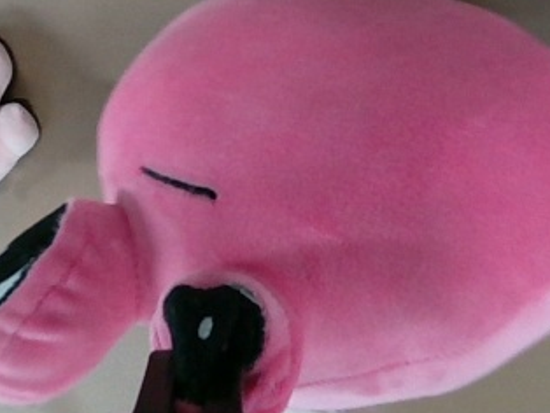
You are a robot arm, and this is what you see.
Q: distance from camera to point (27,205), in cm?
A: 57.2
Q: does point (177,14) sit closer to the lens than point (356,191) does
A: No
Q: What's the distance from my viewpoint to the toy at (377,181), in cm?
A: 18.5
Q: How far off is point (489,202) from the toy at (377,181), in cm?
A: 3.3
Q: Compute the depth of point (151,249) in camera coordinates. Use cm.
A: 19.0
